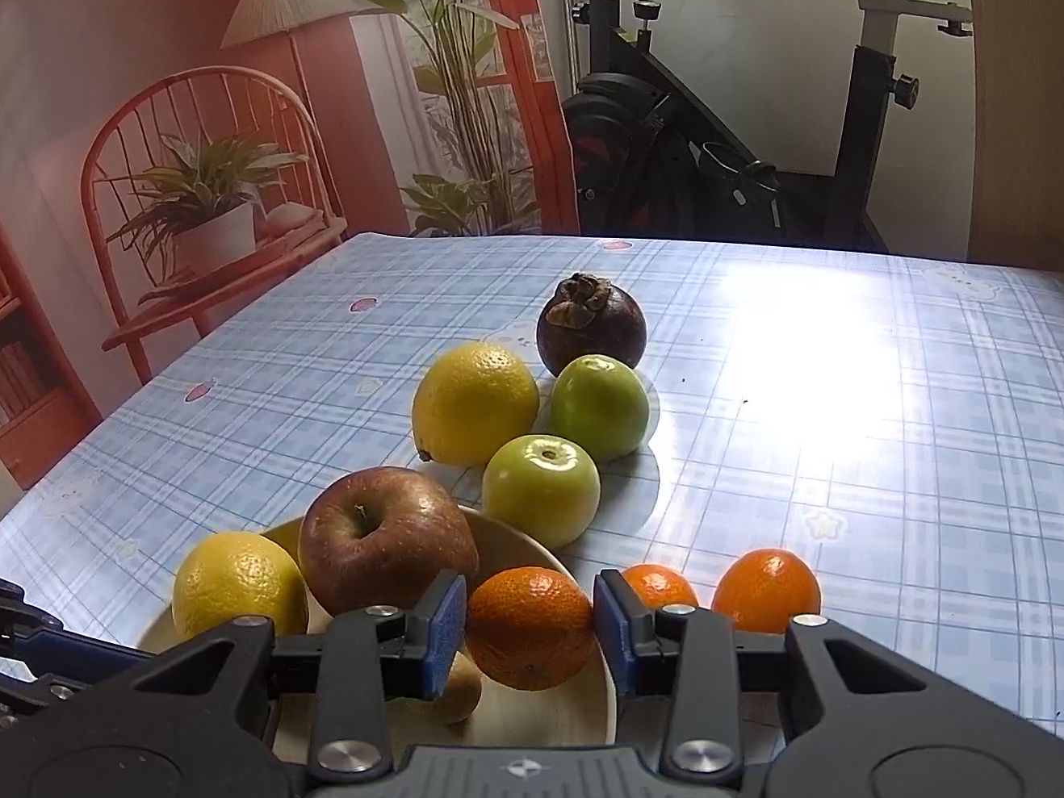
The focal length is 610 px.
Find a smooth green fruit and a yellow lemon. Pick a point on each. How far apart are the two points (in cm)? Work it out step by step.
Smooth green fruit: at (598, 399), depth ≈ 26.4 cm
Yellow lemon: at (477, 399), depth ≈ 27.0 cm
Difference across the image ≈ 5.4 cm
Depth difference = 27.0 - 26.4 = 0.6 cm
Total distance = sqrt(difference across the image^2 + depth difference^2) = sqrt(5.4^2 + 0.6^2) = 5.4 cm
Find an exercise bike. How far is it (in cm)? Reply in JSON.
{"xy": [660, 166], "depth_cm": 111.1}
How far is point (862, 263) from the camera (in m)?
0.396
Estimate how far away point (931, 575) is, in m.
0.188
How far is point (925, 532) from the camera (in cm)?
20.3
